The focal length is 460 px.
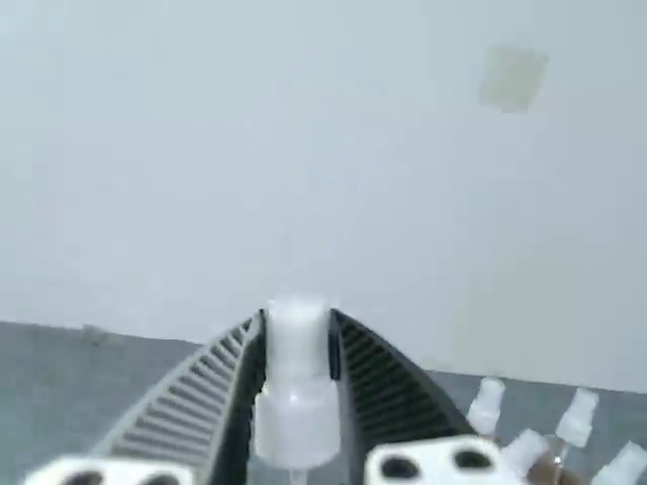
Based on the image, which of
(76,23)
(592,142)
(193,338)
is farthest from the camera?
(193,338)

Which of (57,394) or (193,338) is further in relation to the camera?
(193,338)

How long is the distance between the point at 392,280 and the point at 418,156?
0.164m

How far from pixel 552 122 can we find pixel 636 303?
298 millimetres

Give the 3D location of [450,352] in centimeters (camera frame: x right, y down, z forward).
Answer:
(18.2, 14.9, 64.9)

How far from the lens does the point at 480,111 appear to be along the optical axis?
52.2cm

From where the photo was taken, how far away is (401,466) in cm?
7.3

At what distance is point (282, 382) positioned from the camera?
12.8cm

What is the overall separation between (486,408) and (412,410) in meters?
0.343

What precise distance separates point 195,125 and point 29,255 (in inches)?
10.30

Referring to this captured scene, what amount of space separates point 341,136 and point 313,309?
424 millimetres

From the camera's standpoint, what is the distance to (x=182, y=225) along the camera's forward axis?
0.551 metres

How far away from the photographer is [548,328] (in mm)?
642

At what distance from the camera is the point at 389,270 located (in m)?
0.591

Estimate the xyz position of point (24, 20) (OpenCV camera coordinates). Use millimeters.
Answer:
(-304, -231, 464)

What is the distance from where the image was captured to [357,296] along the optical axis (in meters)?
0.605

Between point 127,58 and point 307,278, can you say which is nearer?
point 127,58

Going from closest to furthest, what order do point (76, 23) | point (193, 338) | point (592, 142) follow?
point (76, 23)
point (592, 142)
point (193, 338)

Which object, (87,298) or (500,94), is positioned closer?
(500,94)

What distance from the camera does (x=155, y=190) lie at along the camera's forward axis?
53.4cm

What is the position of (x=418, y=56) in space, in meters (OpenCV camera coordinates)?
(0.104, -0.208, 0.498)

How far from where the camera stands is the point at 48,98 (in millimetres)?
491

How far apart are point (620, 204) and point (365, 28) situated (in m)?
0.383
